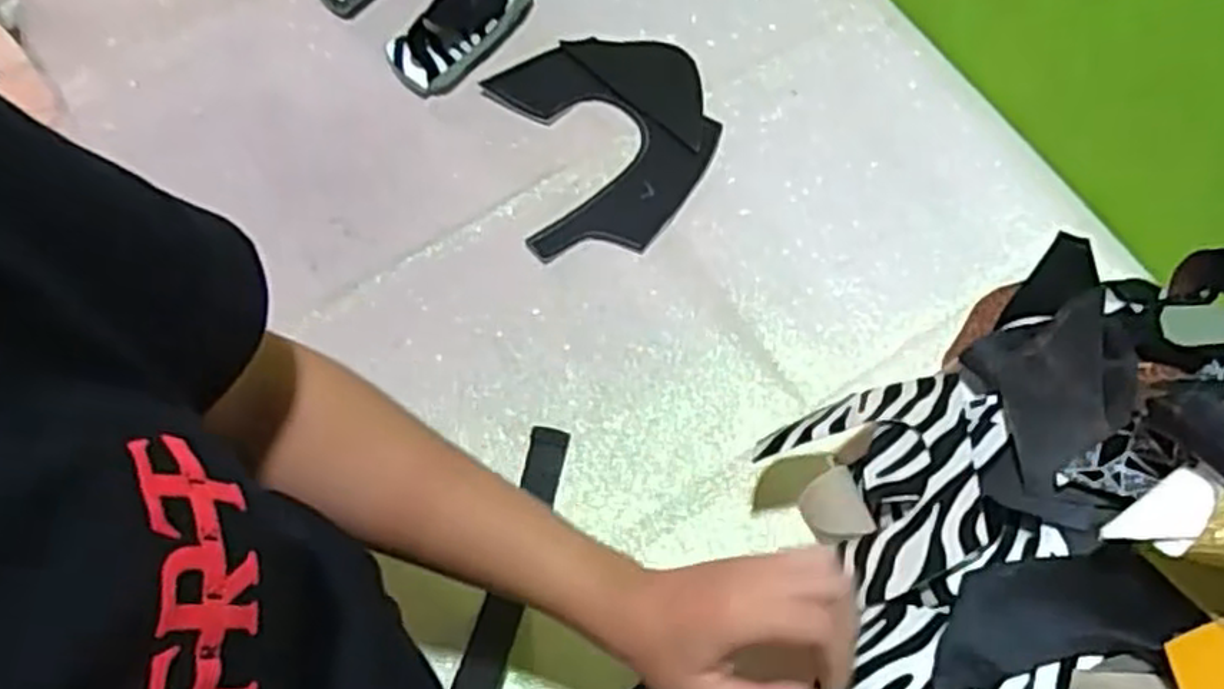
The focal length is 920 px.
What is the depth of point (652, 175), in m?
0.697
